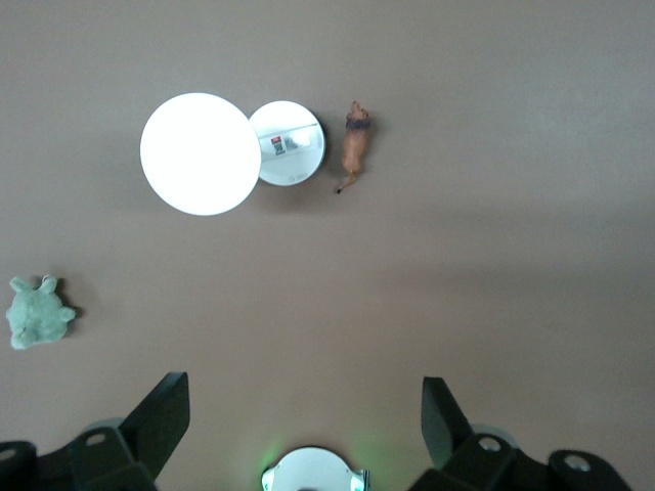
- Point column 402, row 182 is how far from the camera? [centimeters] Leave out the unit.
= 60.1
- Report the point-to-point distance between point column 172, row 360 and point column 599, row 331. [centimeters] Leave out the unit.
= 71.9
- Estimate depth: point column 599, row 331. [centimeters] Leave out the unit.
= 64.0
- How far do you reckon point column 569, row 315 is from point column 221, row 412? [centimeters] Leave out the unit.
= 61.7
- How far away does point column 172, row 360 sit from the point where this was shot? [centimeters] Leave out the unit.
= 69.1
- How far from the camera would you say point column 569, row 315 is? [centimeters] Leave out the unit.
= 63.6
